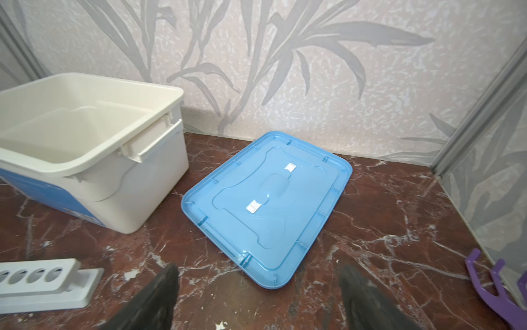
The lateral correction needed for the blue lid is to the right.
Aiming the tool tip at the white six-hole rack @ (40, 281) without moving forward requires 27 centimeters to the left and 14 centimeters down.
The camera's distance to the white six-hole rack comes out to 23 centimeters.
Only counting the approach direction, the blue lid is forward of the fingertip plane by 24 centimeters.
